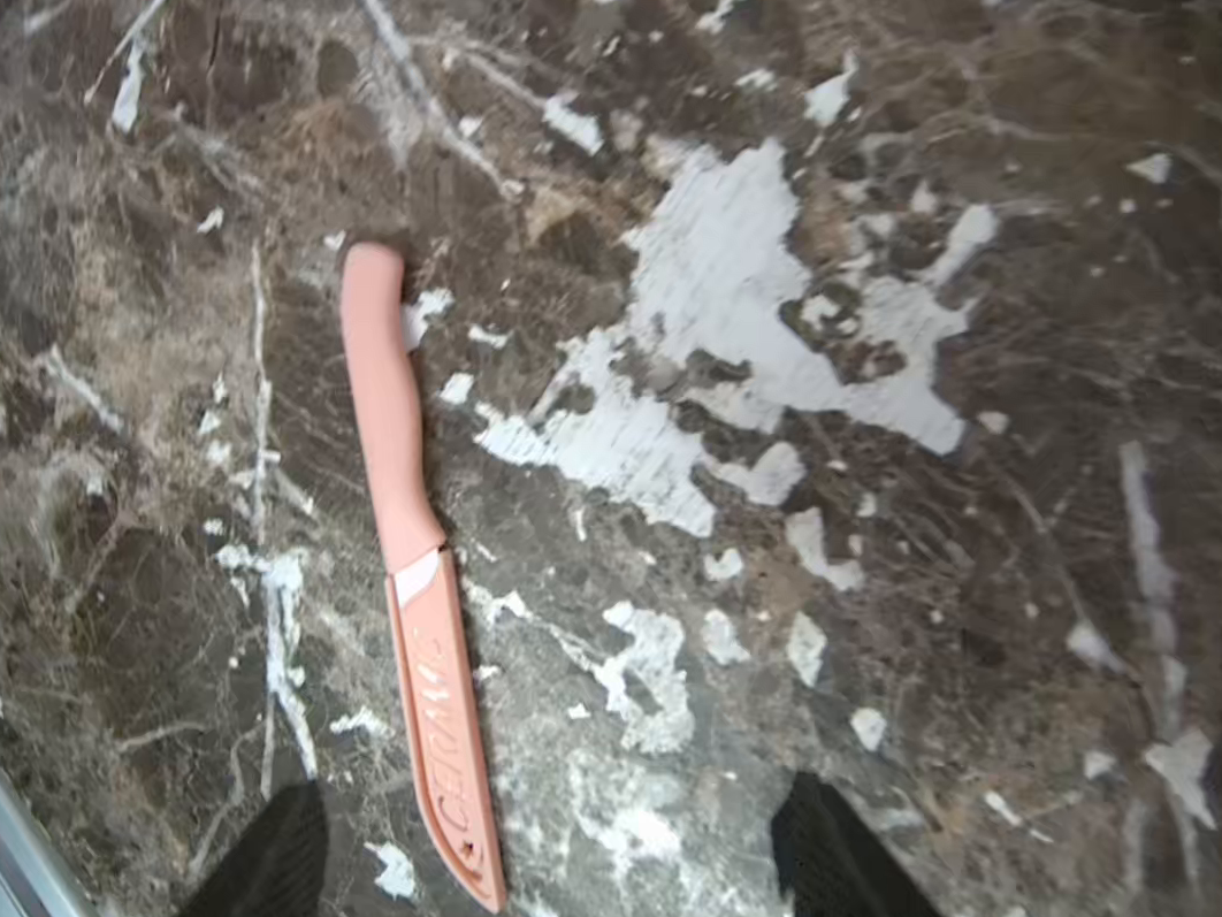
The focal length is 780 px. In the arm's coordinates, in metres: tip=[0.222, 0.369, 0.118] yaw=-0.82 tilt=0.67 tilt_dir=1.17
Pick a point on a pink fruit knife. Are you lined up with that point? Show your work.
Pink fruit knife: pixel (421, 567)
Where the gripper would land if lowered vertically: (681, 667)
Offset right in the picture ≈ -0.069 m
Offset up in the picture ≈ 0.022 m
Picture right, in the arm's axes = (cos(yaw), sin(yaw)) = (cos(-0.82), sin(-0.82)) = (0.682, -0.731)
Picture up, in the arm's axes = (-sin(yaw), cos(yaw)) = (0.731, 0.682)
Move = offset right * picture right + offset up * picture up = -0.069 * (0.682, -0.731) + 0.022 * (0.731, 0.682) = (-0.031, 0.065) m
Goal = tip + move = (0.222, 0.369) + (-0.031, 0.065) = (0.191, 0.434) m
Length of the move = sqrt((-0.031)^2 + 0.065^2) = 0.072 m
Lined up (within 0.02 m)? 0.072 >= 0.02, so no
